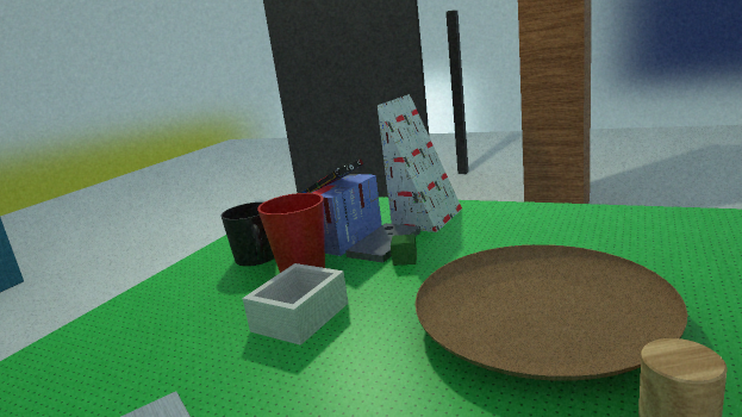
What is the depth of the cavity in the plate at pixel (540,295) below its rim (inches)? 0.9
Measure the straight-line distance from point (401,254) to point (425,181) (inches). 6.5
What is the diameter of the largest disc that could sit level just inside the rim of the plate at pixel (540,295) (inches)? 10.0
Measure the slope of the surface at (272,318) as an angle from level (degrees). 90
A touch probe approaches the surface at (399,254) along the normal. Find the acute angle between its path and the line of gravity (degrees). 90
